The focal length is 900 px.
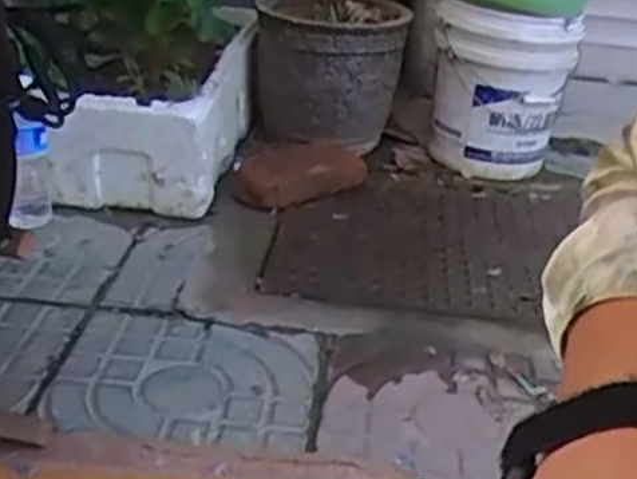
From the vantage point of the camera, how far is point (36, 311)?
1.165 m

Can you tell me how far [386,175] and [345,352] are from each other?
56.3 centimetres

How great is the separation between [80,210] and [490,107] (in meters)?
0.709

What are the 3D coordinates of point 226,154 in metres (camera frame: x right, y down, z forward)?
(-0.156, -0.145, 1.543)

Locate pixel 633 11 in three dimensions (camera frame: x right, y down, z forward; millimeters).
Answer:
(711, -514, 1991)

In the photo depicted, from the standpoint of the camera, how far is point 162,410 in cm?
99.8

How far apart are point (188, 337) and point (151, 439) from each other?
203 millimetres

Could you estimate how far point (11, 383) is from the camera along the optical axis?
103.6 centimetres

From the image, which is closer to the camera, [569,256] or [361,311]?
[569,256]

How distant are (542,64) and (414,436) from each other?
83.0cm

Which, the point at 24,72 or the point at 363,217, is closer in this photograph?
the point at 24,72

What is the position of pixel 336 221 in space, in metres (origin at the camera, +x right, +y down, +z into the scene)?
(0.029, -0.029, 1.443)

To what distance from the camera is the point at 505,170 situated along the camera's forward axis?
1.671 m

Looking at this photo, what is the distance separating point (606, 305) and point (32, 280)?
1.045 meters

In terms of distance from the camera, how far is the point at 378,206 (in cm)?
151.8

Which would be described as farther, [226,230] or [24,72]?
[226,230]

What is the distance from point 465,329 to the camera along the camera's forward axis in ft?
3.917

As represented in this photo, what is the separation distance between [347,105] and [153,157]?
1.259 ft

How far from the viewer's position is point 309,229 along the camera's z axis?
55.30 inches

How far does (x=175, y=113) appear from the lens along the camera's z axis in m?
1.349

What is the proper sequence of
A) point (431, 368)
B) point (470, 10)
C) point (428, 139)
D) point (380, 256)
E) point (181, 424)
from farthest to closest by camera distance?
point (428, 139), point (470, 10), point (380, 256), point (431, 368), point (181, 424)

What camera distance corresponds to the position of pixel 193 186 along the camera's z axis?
1.411 m

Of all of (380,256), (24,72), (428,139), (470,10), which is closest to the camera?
(24,72)
